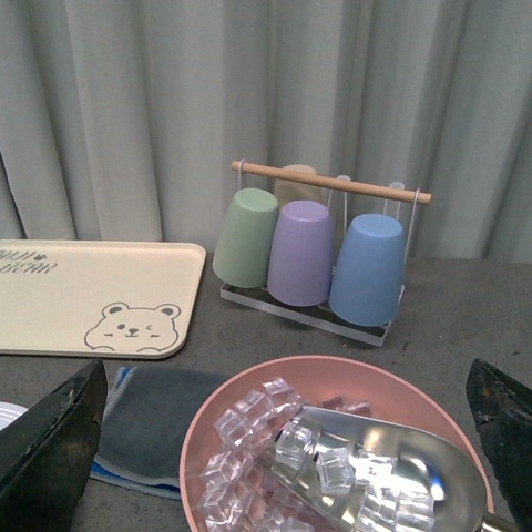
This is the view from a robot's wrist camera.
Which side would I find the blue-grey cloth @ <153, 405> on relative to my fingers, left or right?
Left
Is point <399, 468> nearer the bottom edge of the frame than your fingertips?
Yes
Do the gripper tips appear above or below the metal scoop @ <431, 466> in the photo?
Above
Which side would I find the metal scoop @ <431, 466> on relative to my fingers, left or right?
Right
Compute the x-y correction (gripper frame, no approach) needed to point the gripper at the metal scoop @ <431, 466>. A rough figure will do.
12 cm right, then 19 cm down
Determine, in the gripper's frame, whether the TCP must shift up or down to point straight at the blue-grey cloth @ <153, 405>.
Down
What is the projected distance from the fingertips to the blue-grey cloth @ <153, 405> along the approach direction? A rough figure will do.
24 cm
